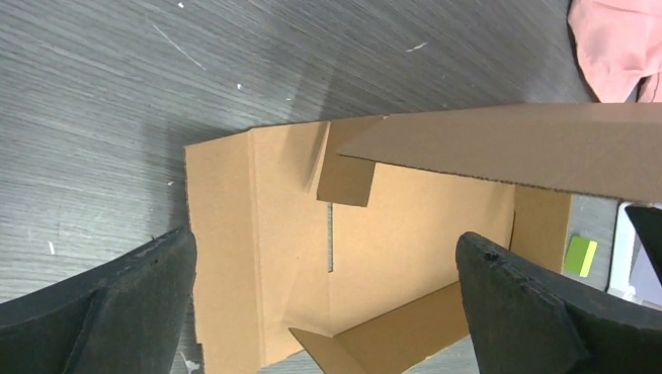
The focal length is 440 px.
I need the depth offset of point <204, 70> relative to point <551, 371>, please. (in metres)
Approx. 0.17 metres.
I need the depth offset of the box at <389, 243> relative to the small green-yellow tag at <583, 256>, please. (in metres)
Approx. -0.20 metres.
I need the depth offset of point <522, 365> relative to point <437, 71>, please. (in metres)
Approx. -0.28 metres.
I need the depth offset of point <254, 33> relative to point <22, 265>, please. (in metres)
Approx. 0.05 metres.
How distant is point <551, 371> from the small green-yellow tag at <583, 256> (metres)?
Approx. 0.58 metres.
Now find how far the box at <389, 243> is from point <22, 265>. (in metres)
Approx. 0.26 metres.
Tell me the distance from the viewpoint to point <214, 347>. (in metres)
Approx. 0.27 metres.
